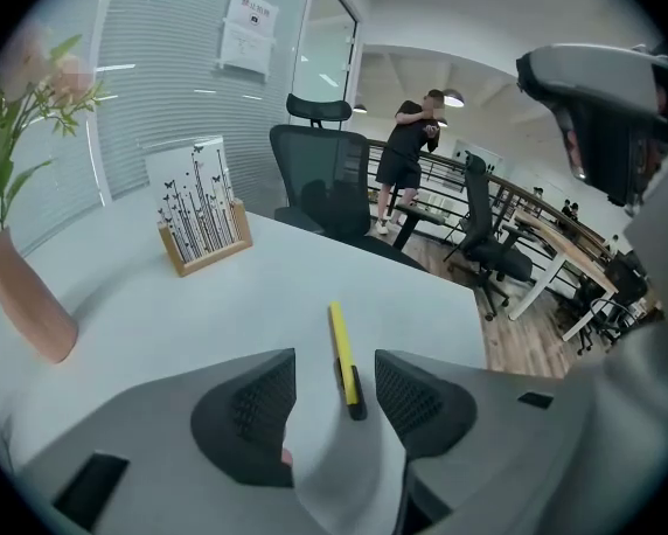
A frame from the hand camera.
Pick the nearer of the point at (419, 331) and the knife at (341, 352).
The knife at (341, 352) is closer to the camera.
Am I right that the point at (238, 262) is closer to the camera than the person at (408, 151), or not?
yes
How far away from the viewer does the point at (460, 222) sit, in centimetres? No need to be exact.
Its depth is about 162 cm.
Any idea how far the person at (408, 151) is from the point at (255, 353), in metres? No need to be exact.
~2.02 m
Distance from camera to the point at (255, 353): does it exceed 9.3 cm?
yes
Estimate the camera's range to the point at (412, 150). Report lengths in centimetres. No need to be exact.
I'd say 150 cm.
